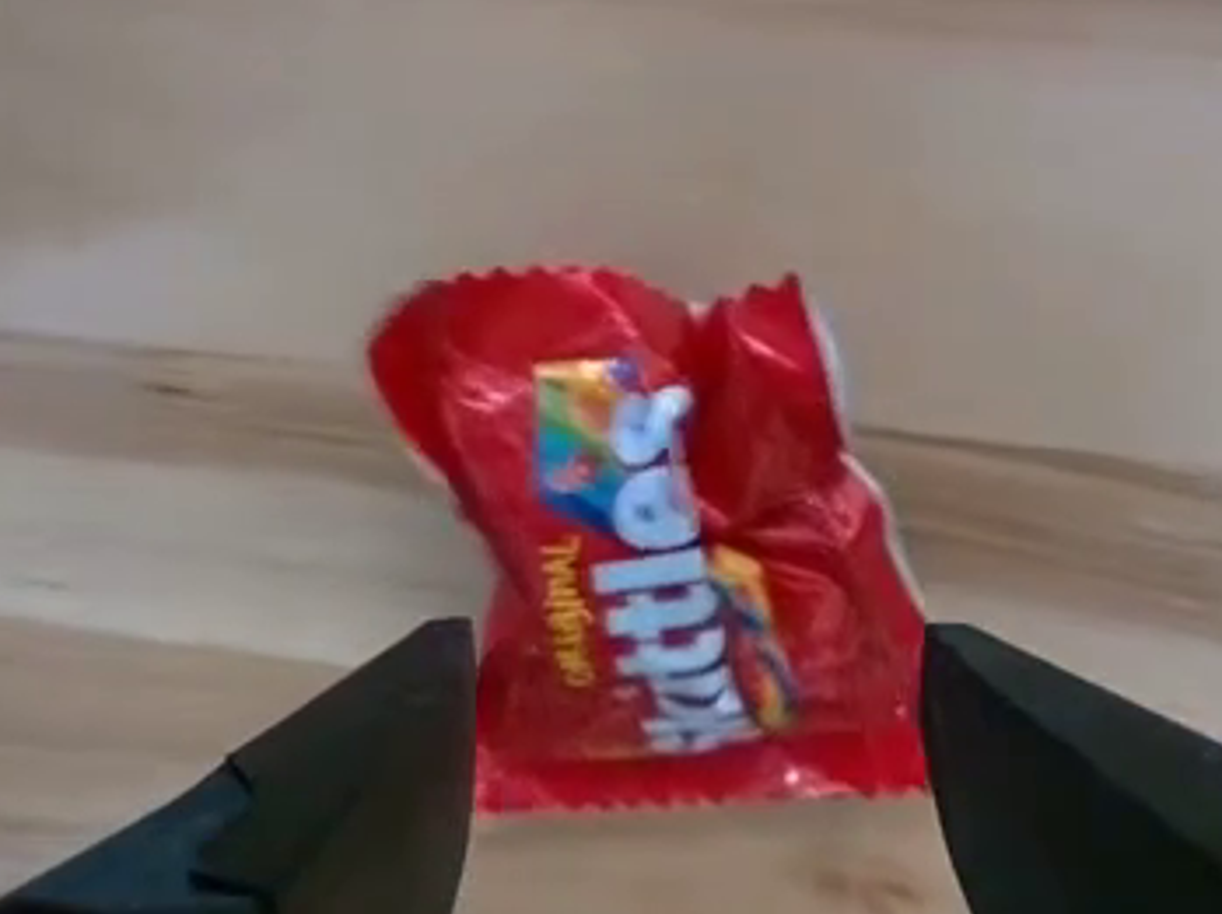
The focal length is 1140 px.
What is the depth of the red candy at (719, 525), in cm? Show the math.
Real size ~ 4.6 cm
Edges: (499, 580), (873, 488)
Size in the image = sqrt((873 - 499)**2 + (580 - 488)**2) = 385 px
Distance from the camera = focal length * real size / size in the image = 1140 * 4.6 / 385 = 13.6 cm
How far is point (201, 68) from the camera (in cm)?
14.2
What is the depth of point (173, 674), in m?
0.167
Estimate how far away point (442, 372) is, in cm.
12.5
